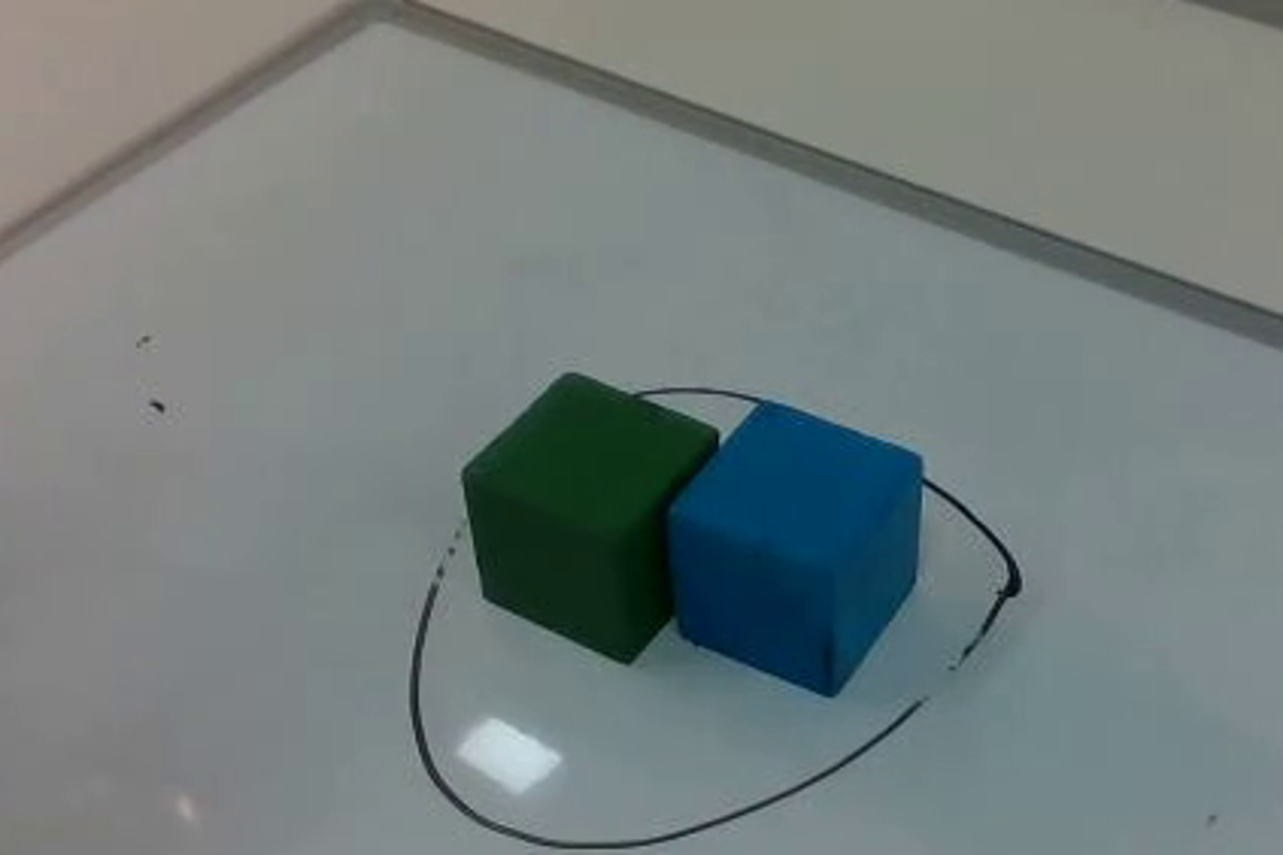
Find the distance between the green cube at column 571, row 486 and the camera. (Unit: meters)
0.475 m
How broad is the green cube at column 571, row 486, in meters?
0.056 m
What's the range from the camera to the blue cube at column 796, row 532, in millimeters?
462 mm
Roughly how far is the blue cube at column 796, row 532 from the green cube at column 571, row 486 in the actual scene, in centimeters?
6.1 cm
